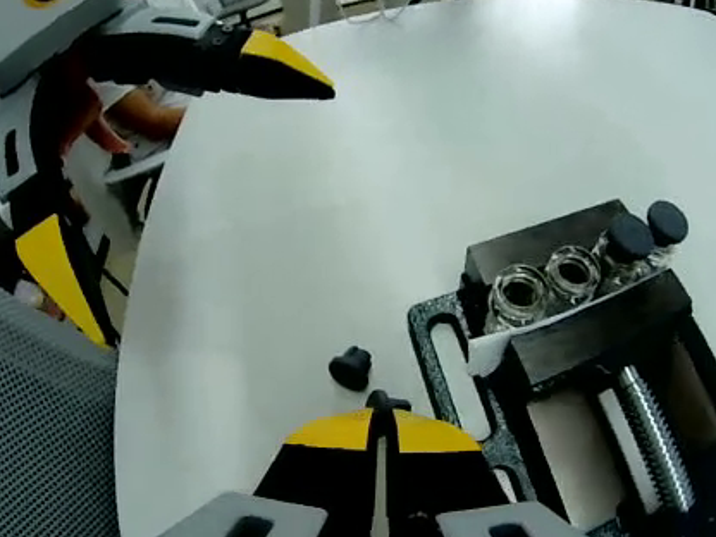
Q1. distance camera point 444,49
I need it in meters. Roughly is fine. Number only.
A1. 0.34

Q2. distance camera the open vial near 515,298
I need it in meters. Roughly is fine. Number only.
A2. 0.12

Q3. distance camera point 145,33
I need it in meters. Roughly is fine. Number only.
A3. 0.13

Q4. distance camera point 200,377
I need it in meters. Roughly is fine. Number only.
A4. 0.18

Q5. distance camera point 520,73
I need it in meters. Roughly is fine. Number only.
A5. 0.28

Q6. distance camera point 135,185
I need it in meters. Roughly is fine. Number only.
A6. 0.78

